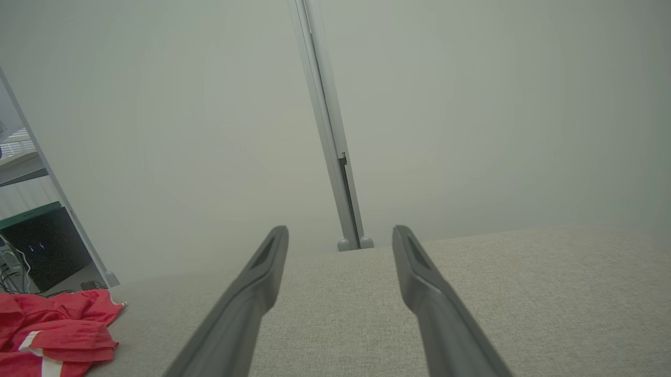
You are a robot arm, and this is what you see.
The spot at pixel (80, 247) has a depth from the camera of 1863 millimeters.
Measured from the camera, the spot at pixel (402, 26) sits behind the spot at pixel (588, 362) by 386 millimeters.
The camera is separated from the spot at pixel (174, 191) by 828 millimeters.
